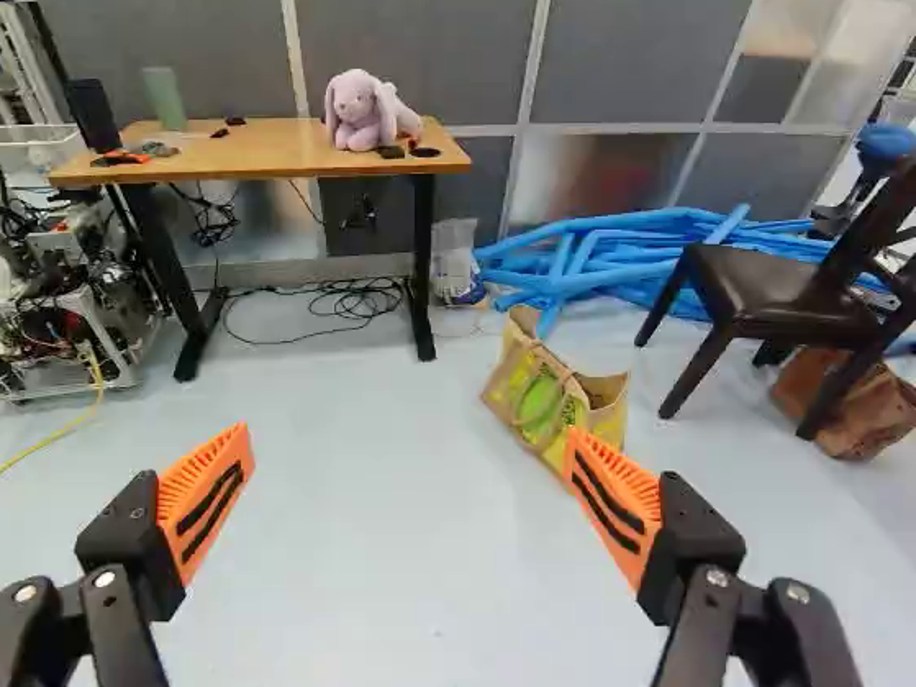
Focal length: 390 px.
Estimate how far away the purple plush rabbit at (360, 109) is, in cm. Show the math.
Physical size ≈ 20.4 cm
Edges: (325, 119), (398, 99)
Size in pixels = √((398 - 325)² + (119 - 99)²) = 76 px
Distance from the camera = focal length × physical size / size in pixels = 390 × 20.4 / 76 = 104.7 cm
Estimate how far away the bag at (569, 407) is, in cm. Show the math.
Physical size ≈ 41.8 cm
Edges: (500, 361), (621, 442)
Size in pixels = √((621 - 500)² + (442 - 361)²) = 146 px
Distance from the camera = focal length × physical size / size in pixels = 390 × 41.8 / 146 = 111.7 cm
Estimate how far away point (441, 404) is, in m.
1.333
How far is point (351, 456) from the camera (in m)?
1.171
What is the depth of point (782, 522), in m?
1.025
